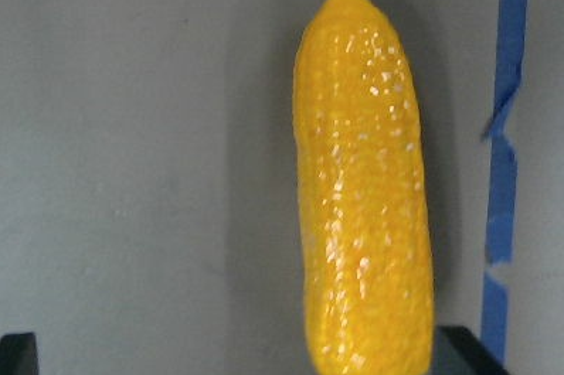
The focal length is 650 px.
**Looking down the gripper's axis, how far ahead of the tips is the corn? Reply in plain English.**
Estimated 1.8 inches.

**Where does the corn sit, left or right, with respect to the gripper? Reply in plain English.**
It's right for the corn.

